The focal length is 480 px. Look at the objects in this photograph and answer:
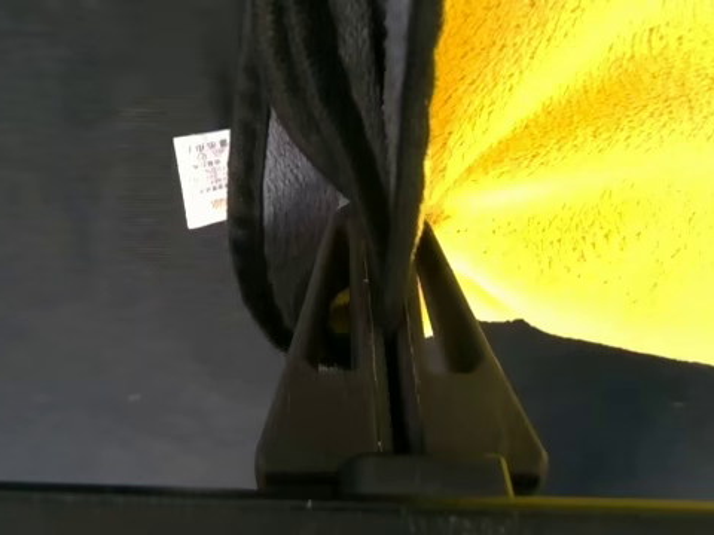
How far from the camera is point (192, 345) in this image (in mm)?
180

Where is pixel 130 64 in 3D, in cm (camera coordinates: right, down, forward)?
(-6.5, -5.8, 13.2)

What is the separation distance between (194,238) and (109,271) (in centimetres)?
3.6

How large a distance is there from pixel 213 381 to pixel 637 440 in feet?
0.550

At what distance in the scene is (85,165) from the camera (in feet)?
0.475

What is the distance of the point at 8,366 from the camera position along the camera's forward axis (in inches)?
7.55

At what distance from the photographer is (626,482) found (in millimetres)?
202

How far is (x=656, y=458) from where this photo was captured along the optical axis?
196 mm

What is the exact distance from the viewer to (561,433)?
19.2 cm

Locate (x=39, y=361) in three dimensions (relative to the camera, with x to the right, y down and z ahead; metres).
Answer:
(-0.131, 0.039, 0.189)

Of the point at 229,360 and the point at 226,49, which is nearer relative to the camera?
the point at 226,49

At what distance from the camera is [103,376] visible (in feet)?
0.627

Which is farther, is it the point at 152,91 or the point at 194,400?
the point at 194,400

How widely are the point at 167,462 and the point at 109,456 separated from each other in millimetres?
28

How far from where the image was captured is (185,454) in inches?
8.27

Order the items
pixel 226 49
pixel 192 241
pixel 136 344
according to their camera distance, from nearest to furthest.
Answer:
pixel 226 49, pixel 192 241, pixel 136 344

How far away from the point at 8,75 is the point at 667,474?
0.901 ft

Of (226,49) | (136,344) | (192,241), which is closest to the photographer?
(226,49)

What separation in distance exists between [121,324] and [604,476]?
0.202 meters

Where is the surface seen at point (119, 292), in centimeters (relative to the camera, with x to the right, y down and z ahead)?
(-8.6, 0.9, 16.9)

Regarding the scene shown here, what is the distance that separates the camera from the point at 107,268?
0.537 feet

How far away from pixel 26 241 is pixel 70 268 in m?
0.017

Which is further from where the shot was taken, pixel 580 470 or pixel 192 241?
pixel 580 470
